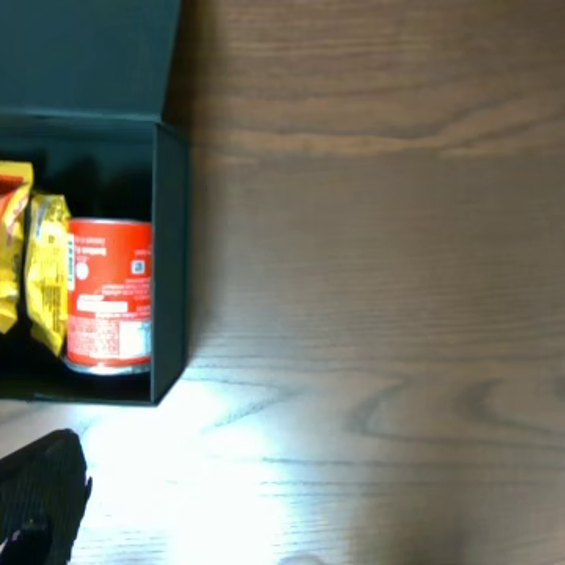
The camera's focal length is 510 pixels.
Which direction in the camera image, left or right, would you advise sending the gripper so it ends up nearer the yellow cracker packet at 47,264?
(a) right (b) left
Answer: (b) left
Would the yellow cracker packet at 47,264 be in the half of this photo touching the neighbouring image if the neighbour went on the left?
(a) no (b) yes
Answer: (b) yes
